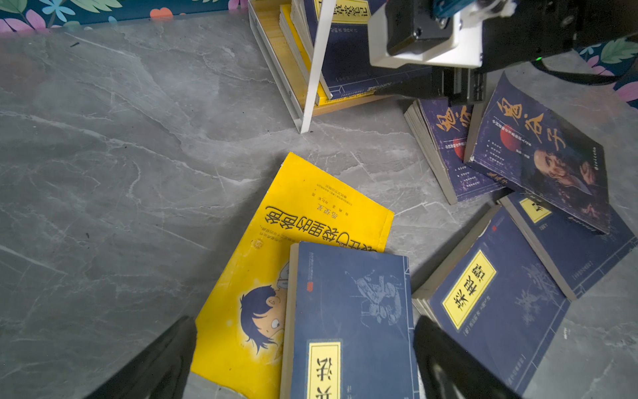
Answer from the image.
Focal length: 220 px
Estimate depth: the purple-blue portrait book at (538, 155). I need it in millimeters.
319 mm
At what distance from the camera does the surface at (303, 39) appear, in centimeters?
27.6 cm
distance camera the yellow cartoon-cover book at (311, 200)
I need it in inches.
9.8 in
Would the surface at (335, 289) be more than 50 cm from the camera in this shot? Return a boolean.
False
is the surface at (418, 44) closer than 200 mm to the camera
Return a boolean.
True
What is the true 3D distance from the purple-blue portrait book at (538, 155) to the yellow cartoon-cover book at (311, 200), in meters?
0.341 m
